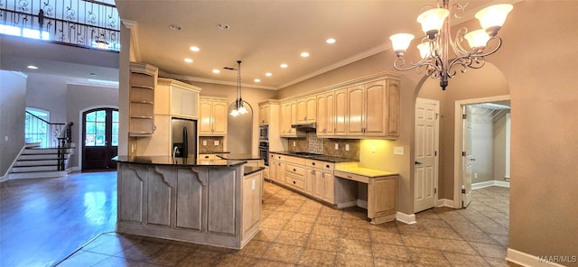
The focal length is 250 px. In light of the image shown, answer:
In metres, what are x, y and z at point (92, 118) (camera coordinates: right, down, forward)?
(-7.31, -0.55, 9.29)

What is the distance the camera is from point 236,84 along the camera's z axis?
7215mm

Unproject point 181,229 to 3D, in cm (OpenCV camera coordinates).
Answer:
(-133, 119, 308)

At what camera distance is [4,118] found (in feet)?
21.7

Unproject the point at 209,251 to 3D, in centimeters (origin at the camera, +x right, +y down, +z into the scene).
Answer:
(-89, 133, 282)

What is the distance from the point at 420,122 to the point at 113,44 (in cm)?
781

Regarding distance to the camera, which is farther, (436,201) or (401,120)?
(436,201)

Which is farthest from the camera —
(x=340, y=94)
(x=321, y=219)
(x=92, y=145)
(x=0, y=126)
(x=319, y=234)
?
(x=92, y=145)

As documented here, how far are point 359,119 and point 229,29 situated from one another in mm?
2503

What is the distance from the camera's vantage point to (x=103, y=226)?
11.5 ft

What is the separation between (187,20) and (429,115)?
14.0 ft

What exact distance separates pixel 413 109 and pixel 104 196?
20.2ft

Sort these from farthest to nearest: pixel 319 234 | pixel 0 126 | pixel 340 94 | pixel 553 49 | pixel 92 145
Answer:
pixel 92 145, pixel 0 126, pixel 340 94, pixel 319 234, pixel 553 49

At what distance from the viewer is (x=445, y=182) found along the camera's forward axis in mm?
4824

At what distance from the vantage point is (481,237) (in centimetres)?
328

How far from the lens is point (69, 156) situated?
26.8 feet

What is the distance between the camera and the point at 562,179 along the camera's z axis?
2346 mm

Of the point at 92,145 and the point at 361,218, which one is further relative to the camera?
the point at 92,145

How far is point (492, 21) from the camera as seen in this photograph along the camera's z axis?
1.80 meters

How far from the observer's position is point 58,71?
5828 mm

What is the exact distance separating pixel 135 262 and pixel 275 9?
125 inches

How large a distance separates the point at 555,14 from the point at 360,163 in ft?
10.2

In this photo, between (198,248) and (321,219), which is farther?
(321,219)
